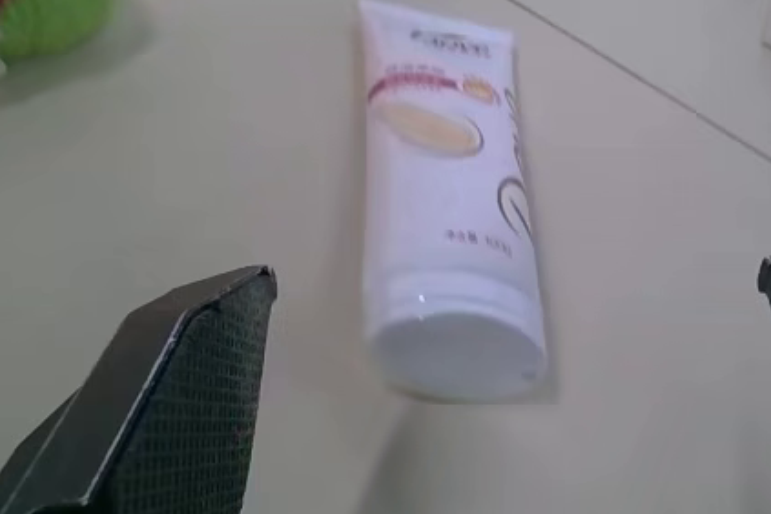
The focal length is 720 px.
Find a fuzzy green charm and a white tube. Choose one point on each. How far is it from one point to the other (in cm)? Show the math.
Fuzzy green charm: pixel (51, 13), depth ≈ 18.7 cm
White tube: pixel (449, 272), depth ≈ 16.1 cm
Gap in the image plane ≈ 12.4 cm
Depth gap = 18.7 - 16.1 = 2.6 cm
Straight-line distance = √(gap in the image plane² + depth gap²) = √(12.4² + 2.6²) = 12.7 cm
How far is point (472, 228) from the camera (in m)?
0.173
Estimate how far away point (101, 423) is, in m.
0.061
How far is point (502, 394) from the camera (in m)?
0.173
